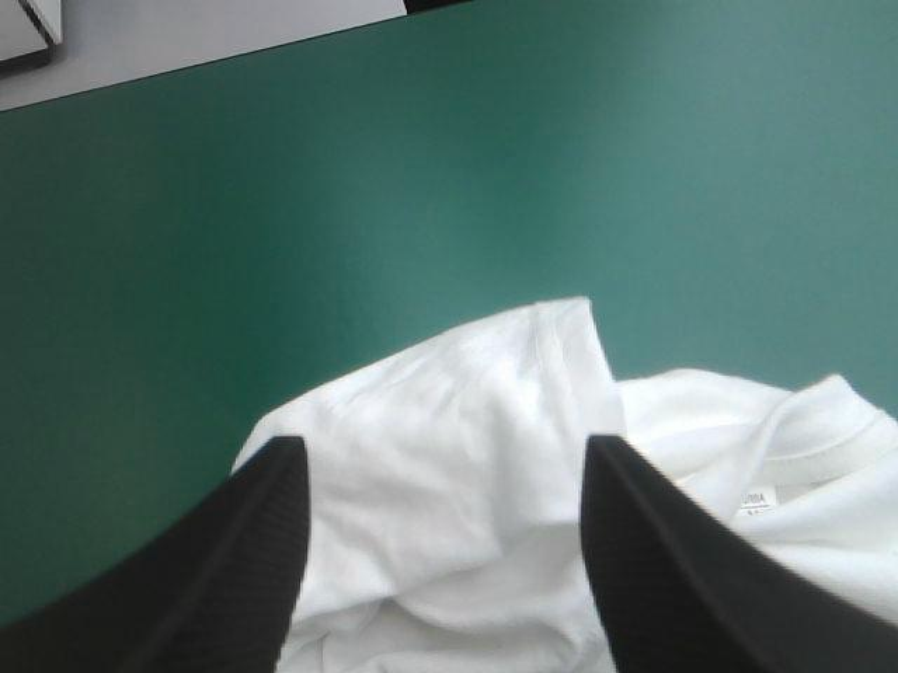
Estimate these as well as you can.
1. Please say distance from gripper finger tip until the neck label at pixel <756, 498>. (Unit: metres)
0.164 m
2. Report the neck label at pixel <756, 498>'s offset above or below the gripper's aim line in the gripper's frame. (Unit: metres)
down by 0.076 m
